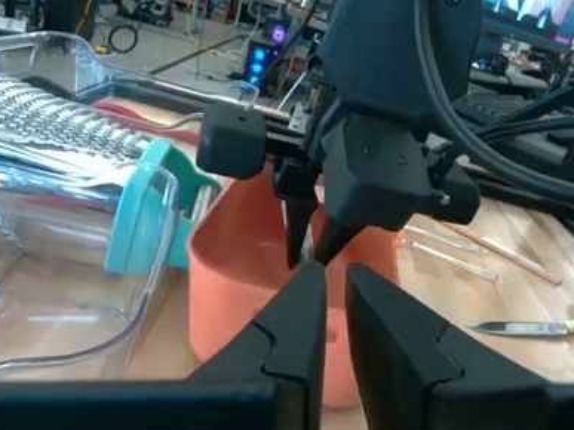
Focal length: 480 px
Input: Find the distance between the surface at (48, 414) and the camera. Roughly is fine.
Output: I'd estimate 36 millimeters.
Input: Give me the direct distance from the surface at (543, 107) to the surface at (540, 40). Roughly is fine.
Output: That's roughly 541 millimeters.
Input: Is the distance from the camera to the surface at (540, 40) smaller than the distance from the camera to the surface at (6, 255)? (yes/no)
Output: No.
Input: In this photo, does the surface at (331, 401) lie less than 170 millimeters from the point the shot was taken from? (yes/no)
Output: No.
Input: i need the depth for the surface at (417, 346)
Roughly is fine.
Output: 68 millimeters from the camera.
